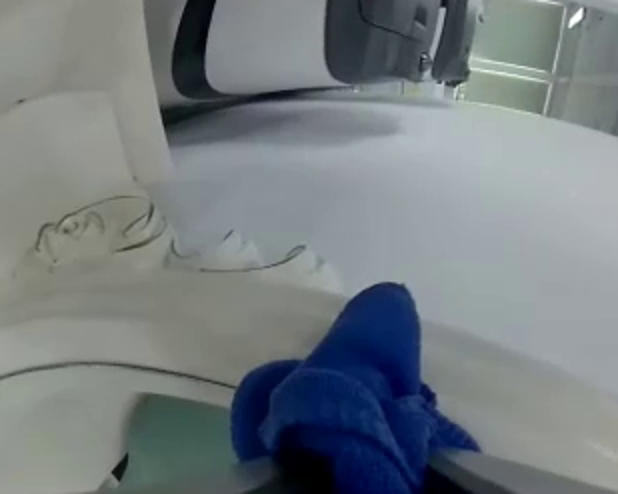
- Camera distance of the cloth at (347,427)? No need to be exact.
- 8cm
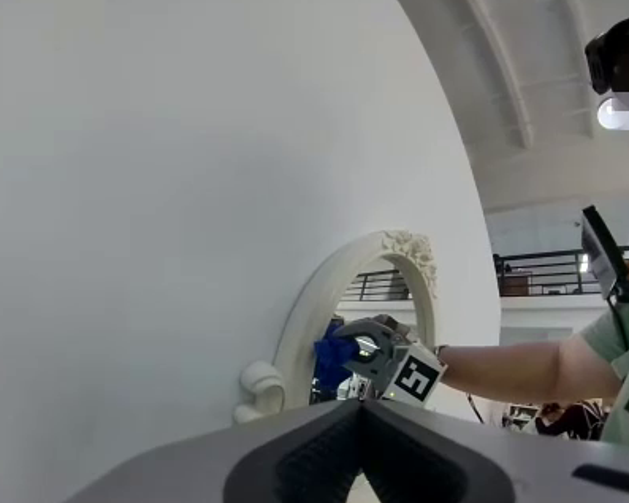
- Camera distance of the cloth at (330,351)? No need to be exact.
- 35cm
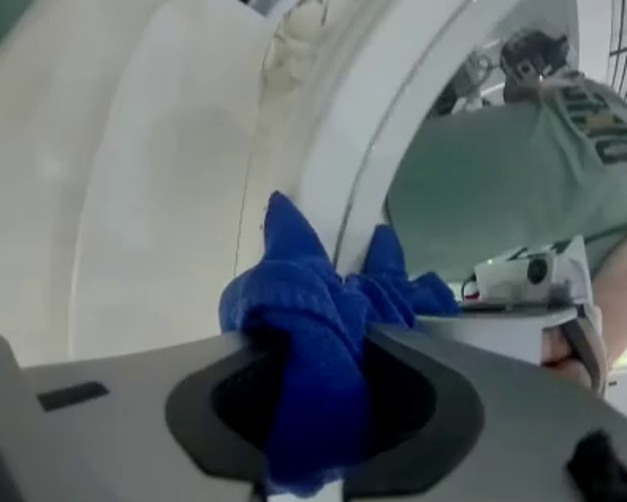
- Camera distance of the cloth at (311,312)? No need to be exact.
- 9cm
